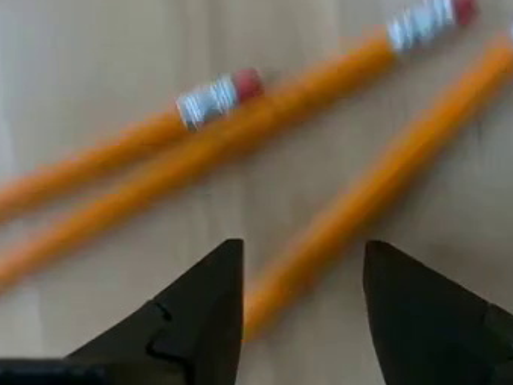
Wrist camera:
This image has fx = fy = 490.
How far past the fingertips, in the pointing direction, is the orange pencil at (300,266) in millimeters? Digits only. 9
